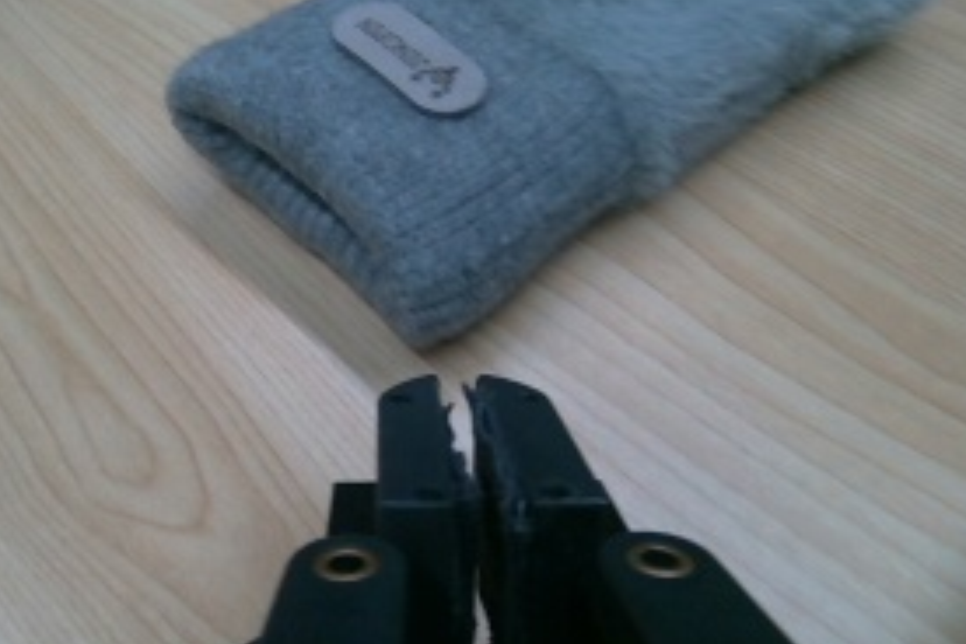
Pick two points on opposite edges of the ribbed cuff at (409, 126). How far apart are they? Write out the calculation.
True span ≈ 6.6 cm
Edge pixels: (298, 239), (513, 23)
Apparent span = √((513 - 298)² + (239 - 23)²) = 305 px
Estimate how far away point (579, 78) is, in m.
0.16
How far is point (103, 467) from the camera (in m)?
0.14
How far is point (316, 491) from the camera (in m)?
0.14
